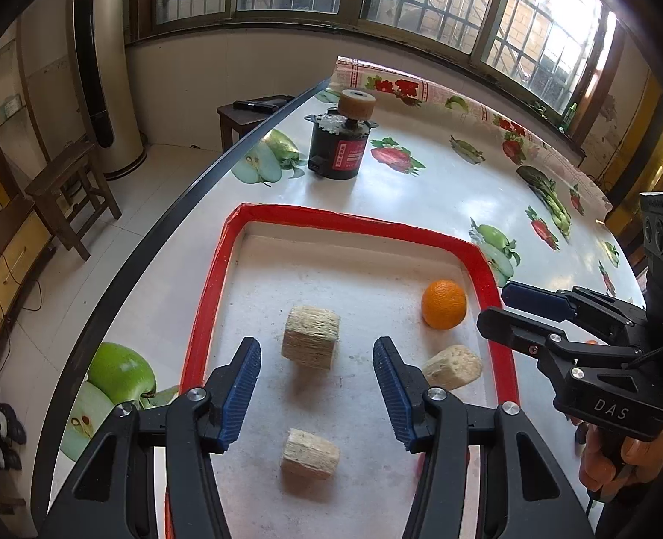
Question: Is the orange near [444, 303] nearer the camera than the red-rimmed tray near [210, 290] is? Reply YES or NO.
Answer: NO

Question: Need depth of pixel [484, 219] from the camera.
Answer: 28.4 cm

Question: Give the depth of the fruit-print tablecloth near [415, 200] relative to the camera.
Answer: 27.3 cm

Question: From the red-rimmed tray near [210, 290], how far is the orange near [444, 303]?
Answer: 14.7 cm

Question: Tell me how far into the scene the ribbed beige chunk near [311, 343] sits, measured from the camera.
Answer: 12.7 cm

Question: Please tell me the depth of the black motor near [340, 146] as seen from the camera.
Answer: 23.4 cm

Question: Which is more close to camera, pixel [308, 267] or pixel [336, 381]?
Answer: pixel [336, 381]

